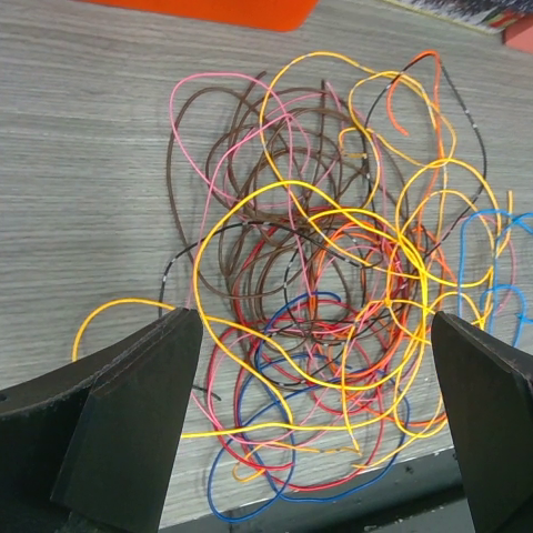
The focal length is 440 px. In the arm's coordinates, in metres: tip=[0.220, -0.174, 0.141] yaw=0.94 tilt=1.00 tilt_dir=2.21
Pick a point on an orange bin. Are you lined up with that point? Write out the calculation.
Orange bin: at (281, 16)
Spot straight below the gripper: (230, 309)
Gap right in the image: about 0.023 m
Gap up in the image: about 0.177 m
Image right, in the arm's axes = (cos(yaw), sin(yaw)) = (cos(0.94), sin(0.94)) = (0.590, 0.808)
Image up, in the arm's axes = (-sin(yaw), cos(yaw)) = (-0.808, 0.590)
Move = gap right * image right + gap up * image up = 0.023 * (0.590, 0.808) + 0.177 * (-0.808, 0.590) = (-0.129, 0.123) m
Goal = tip + move = (0.220, -0.174) + (-0.129, 0.123) = (0.091, -0.051) m
Distance to move = sqrt((-0.129)^2 + 0.123^2) = 0.178 m
Lined up (within 0.02 m)? 0.178 >= 0.02, so no
